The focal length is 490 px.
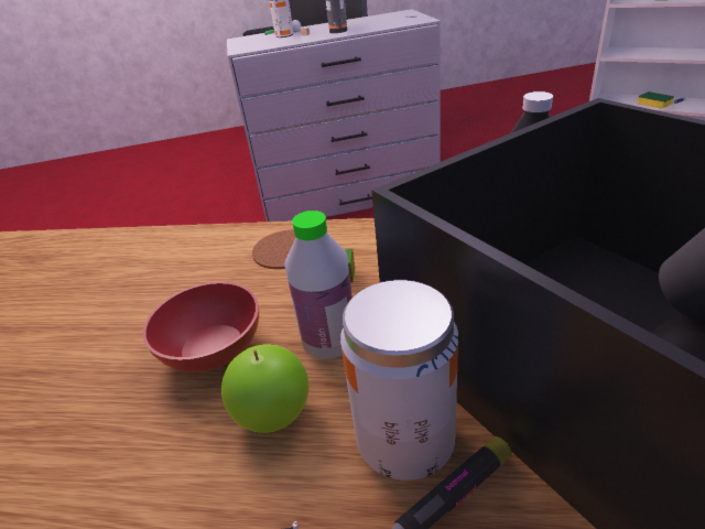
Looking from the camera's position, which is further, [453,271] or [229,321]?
[229,321]

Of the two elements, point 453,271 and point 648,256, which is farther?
point 648,256

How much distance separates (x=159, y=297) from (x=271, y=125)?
1222mm

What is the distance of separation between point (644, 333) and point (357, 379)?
17.0cm

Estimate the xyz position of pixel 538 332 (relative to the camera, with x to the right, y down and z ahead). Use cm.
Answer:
(11.6, 4.3, 31.3)

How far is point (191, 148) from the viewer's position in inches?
109.29

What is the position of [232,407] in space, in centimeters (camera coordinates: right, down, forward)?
(-9.8, 11.6, 39.9)

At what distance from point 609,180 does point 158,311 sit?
1.683 feet

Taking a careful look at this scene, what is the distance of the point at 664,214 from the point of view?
518mm

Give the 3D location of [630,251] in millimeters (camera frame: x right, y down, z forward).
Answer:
(315, -14, 569)

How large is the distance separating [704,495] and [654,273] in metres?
0.348

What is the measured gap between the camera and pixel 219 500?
0.383 meters

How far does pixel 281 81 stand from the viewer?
164.0cm

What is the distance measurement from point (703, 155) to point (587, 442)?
315 millimetres

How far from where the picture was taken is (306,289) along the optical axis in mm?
447

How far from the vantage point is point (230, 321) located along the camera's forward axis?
0.546m

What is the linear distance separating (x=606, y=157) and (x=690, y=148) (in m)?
0.085

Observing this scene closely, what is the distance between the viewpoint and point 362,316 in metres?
0.333

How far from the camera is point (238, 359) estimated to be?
415 mm

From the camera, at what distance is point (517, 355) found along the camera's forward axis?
0.340m
